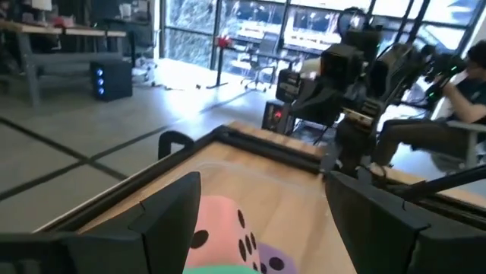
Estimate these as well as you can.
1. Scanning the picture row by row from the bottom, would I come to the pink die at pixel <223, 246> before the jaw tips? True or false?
True
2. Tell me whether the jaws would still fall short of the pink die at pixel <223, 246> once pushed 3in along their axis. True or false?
False
